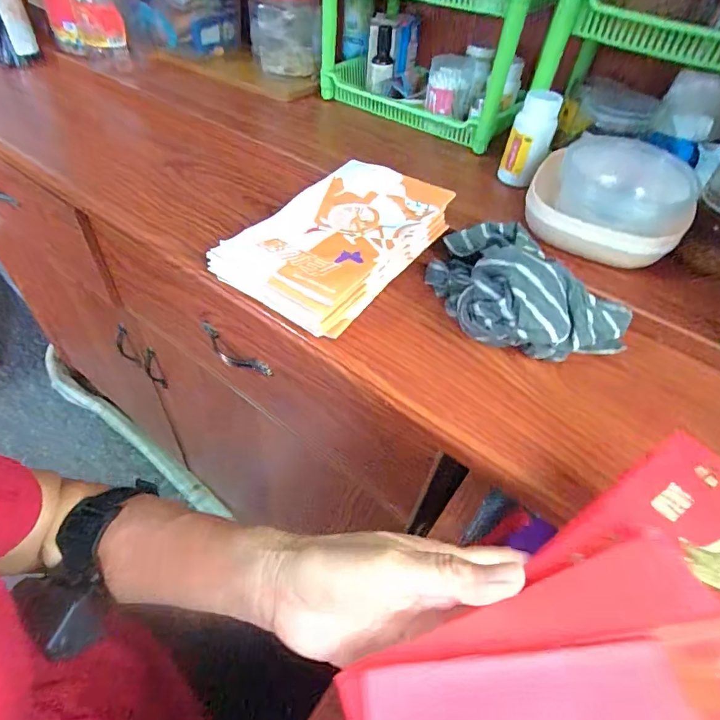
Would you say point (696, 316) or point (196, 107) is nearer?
point (696, 316)

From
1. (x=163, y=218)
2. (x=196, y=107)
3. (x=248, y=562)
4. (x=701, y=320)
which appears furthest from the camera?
(x=196, y=107)

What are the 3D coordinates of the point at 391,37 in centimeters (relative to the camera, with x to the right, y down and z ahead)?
(4.3, -45.9, 61.0)

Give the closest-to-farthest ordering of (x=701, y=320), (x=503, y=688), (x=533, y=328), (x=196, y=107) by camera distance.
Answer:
(x=503, y=688) < (x=533, y=328) < (x=701, y=320) < (x=196, y=107)

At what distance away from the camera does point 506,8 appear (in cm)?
48.7

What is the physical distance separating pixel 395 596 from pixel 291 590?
0.053 metres

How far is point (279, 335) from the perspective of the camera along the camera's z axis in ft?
1.281

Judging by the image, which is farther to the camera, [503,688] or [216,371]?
[216,371]

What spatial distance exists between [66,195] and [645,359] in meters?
0.620

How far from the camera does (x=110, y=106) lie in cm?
61.9

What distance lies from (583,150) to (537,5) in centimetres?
19.8

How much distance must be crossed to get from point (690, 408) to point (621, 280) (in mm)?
129

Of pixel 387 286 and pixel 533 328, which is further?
pixel 387 286

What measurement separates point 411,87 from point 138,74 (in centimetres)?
42.1

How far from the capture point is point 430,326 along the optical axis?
377 mm

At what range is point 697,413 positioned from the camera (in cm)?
34.2

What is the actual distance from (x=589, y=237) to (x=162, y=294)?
0.468 metres

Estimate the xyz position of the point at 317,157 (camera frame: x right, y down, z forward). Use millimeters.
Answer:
(-54, -256, 544)

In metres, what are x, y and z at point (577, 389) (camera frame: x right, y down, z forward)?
(0.169, 0.022, 0.355)

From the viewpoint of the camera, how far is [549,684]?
199 mm

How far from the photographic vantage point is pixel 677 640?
0.665 ft

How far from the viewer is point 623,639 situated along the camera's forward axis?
20.5 cm

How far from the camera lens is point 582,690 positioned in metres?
0.198
